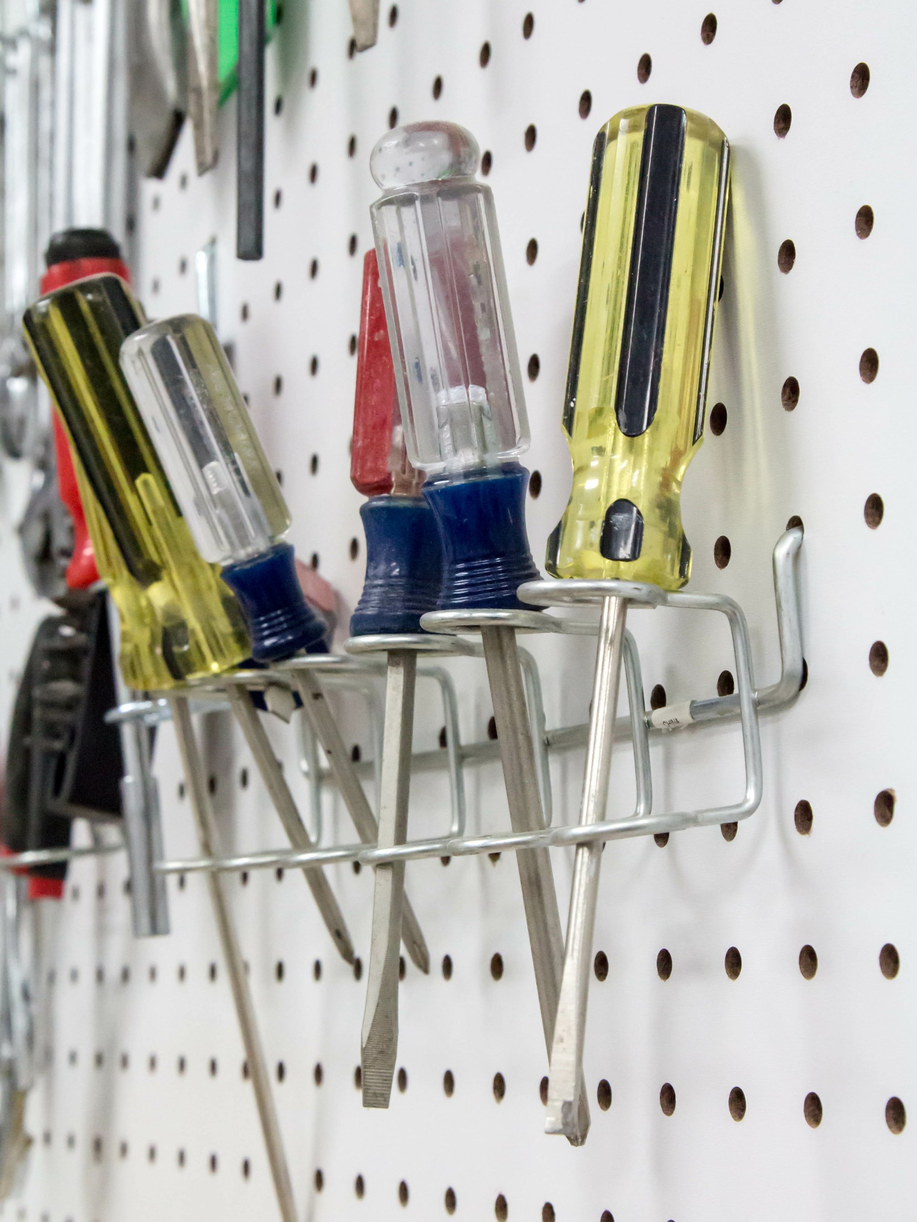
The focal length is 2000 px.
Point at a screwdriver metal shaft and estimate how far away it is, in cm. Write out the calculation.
Pixel: (584, 880)
Opposite edges: (562, 1133), (614, 598)
Apparent span = sqrt((614 - 562)^2 + (1133 - 598)^2) = 538 px
Actual span ≈ 9.7 cm
Distance = focal length * actual span / apparent span = 2000 * 9.7 / 538 = 36.1 cm
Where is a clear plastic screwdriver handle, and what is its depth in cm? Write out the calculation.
Pixel: (445, 302)
Opposite edges: (418, 123), (472, 468)
Apparent span = sqrt((472 - 418)^2 + (468 - 123)^2) = 349 px
Actual span ≈ 7.1 cm
Distance = focal length * actual span / apparent span = 2000 * 7.1 / 349 = 40.7 cm
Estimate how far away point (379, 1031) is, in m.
0.409
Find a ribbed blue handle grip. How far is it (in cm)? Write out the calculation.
Pixel: (482, 538)
Opposite edges: (481, 473), (485, 606)
Apparent span = sqrt((485 - 481)^2 + (606 - 473)^2) = 133 px
Actual span ≈ 2.6 cm
Distance = focal length * actual span / apparent span = 2000 * 2.6 / 133 = 39.1 cm
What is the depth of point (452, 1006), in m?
0.487
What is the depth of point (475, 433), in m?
0.399
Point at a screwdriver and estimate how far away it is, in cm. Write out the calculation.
Pixel: (634, 443)
Opposite edges: (560, 1132), (663, 105)
Apparent span = sqrt((663 - 560)^2 + (1132 - 105)^2) = 1032 px
Actual span ≈ 20.0 cm
Distance = focal length * actual span / apparent span = 2000 * 20.0 / 1032 = 38.8 cm
